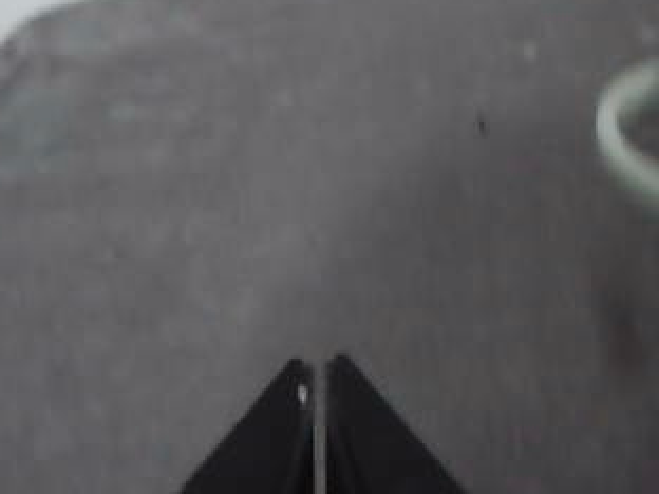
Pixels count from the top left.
Please compare the spot at pixel [355, 321] and the spot at pixel [647, 184] and say which is nearer to the camera. -> spot at pixel [647, 184]
For this photo, is the spot at pixel [26, 77] or the spot at pixel [100, 256] closer to the camera? -> spot at pixel [100, 256]
is the spot at pixel [545, 195] further away than 600 mm from cam
Write 1 for yes and 0 for no. -> 0
Looking at this photo, what's the depth of the spot at pixel [317, 167], in mm? Just the number. -> 477
what's the real distance the spot at pixel [545, 195] to the spot at pixel [100, 256]
(Unit: mm) Just the number. -> 205
Depth of the spot at pixel [567, 5] from the viewer, in mm? Just the number. -> 588
